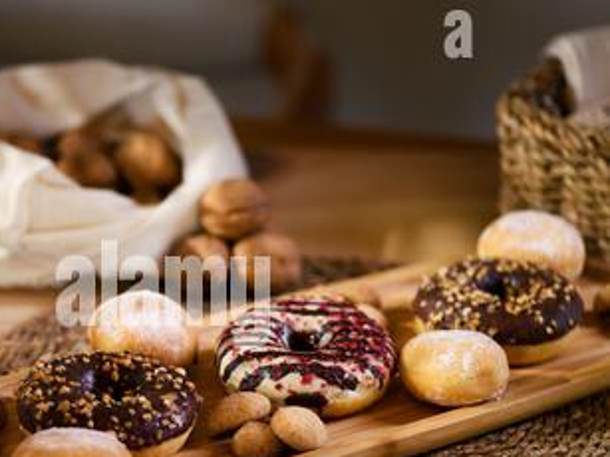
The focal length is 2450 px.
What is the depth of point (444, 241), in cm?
147.0
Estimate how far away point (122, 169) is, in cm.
147.3
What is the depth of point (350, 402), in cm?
121.7
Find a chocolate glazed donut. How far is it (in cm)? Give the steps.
Location: (112, 400)
Opposite edges: (18, 386), (195, 414)
Span in the image = √((195 - 18)² + (414 - 386)²) = 179 px
True span ≈ 8.7 cm
Depth = focal length · true span / span in the image = 2450 · 8.7 / 179 = 119.1 cm
